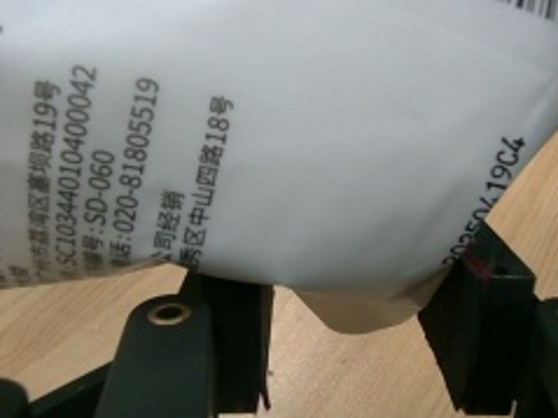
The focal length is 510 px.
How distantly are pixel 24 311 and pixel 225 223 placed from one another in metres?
0.16

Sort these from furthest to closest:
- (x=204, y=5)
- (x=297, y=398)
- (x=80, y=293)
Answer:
(x=80, y=293), (x=297, y=398), (x=204, y=5)

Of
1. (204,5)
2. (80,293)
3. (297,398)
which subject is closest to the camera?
(204,5)

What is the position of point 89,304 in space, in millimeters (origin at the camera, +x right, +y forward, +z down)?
(-73, 198, 37)

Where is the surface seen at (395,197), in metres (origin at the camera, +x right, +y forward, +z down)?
(0.014, 0.062, -0.001)

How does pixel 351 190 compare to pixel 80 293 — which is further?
pixel 80 293

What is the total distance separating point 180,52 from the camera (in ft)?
0.18

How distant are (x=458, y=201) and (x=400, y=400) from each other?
0.12 m

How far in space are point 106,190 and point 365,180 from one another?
0.101ft

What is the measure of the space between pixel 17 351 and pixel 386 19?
177mm

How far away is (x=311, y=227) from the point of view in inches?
2.50

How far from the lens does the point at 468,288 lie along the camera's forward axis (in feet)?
0.24

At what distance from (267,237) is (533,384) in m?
0.04

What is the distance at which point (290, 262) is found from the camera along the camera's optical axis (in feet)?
0.22

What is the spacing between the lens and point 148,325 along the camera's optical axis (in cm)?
6.7

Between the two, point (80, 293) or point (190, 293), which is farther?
point (80, 293)

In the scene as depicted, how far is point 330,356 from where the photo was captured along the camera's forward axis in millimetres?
178

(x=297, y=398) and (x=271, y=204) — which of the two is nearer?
(x=271, y=204)

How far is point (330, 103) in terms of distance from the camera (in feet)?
0.19

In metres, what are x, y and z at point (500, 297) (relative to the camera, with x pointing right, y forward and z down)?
(0.031, 0.070, 0.013)

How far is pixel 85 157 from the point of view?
2.26 inches

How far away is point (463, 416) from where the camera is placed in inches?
6.29
